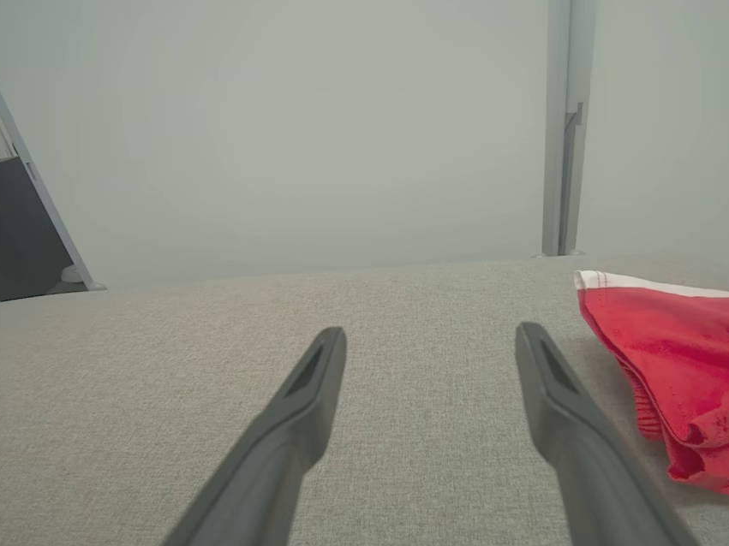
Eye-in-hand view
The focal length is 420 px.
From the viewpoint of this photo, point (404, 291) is 44.8 cm away.
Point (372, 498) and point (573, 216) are 68.5 cm apart.
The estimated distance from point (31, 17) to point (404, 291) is 80.5 cm.
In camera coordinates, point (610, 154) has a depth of 69.3 cm.
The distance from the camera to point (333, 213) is 83.2 cm.
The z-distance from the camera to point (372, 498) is 22.9 cm.
